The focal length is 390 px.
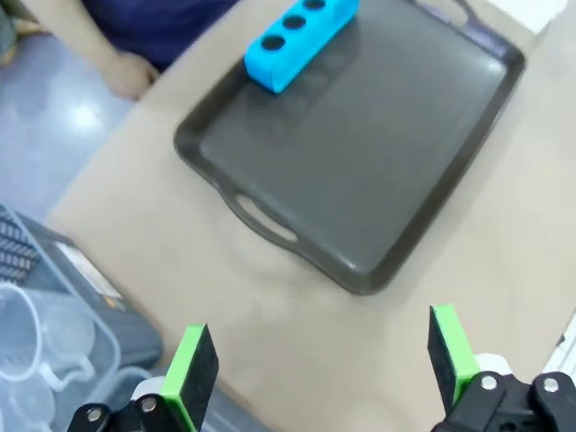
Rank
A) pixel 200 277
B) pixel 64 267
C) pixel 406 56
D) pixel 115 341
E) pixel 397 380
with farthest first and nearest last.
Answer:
pixel 406 56
pixel 200 277
pixel 397 380
pixel 64 267
pixel 115 341

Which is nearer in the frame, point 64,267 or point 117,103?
point 64,267

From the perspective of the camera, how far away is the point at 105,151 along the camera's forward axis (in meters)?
0.467

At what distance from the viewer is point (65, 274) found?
31.1cm

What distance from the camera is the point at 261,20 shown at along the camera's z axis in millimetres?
492

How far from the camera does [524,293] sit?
39.0cm

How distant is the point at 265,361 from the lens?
39.7 centimetres

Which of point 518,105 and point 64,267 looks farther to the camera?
point 518,105

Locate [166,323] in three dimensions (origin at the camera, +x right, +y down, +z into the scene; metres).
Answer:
(-0.135, 0.119, 0.413)

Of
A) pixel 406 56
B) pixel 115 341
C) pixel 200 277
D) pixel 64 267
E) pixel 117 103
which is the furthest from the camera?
pixel 117 103

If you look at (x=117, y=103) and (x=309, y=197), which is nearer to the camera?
(x=309, y=197)

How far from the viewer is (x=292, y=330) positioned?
40.2 cm

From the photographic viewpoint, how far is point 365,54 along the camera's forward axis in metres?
0.463

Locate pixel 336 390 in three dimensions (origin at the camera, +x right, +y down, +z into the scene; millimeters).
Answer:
(51, 183, 385)

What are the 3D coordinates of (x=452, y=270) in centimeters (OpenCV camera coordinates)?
(18.0, 5.9, 40.4)

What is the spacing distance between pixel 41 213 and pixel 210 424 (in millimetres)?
1548

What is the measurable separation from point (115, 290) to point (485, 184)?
0.444 meters

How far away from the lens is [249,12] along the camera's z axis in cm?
49.7

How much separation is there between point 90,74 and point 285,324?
5.686ft

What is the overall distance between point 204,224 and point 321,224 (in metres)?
0.130

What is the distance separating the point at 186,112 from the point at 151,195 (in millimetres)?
113

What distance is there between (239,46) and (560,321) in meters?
0.532

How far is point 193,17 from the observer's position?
1.793 feet
